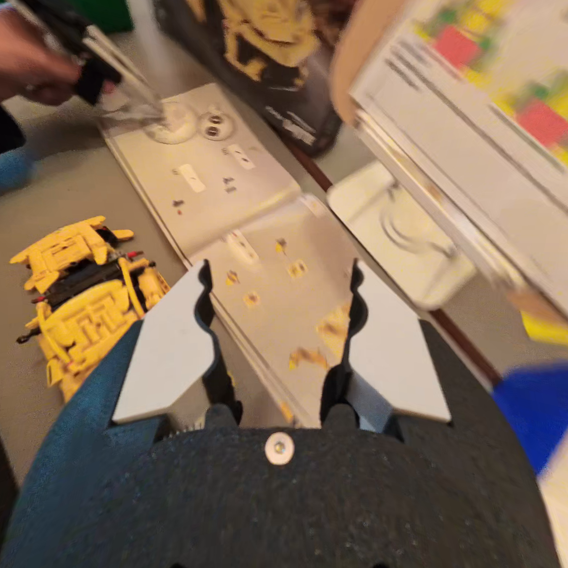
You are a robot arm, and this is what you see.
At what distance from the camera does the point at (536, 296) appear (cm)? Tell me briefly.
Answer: 19.4 centimeters.
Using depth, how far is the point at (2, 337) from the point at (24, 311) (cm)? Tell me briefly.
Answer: 3.1 centimeters or so.
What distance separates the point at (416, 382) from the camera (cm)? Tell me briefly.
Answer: Somewhere near 6.6 centimeters.
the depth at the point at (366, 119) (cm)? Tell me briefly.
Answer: Depth: 22.3 centimeters.
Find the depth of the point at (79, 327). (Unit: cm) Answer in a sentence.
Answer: The point at (79, 327) sits about 20.6 centimeters away.
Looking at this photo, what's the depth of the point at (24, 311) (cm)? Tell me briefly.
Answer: About 26.4 centimeters.
